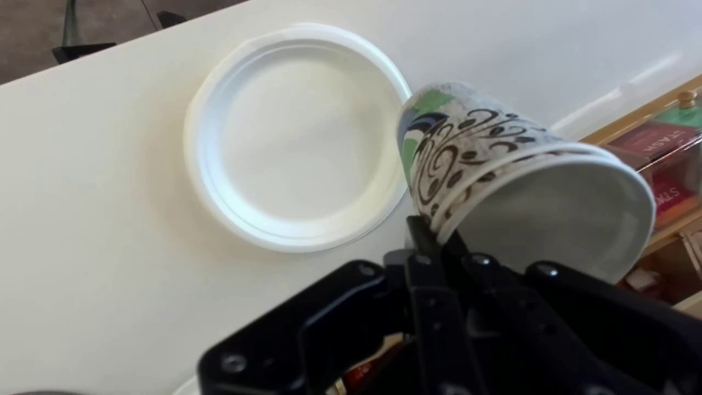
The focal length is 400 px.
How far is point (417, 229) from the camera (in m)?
0.15
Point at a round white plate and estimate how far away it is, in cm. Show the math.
Pixel: (293, 158)
Edge pixels: (290, 251), (302, 23)
Apparent span = sqrt((302 - 290)**2 + (251 - 23)**2) = 228 px
Actual span ~ 22.1 cm
Distance = focal length * actual span / apparent span = 400 * 22.1 / 228 = 38.8 cm
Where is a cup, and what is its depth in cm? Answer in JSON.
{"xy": [539, 198], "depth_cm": 19.2}
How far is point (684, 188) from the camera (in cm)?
45.3
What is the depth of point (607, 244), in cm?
18.3
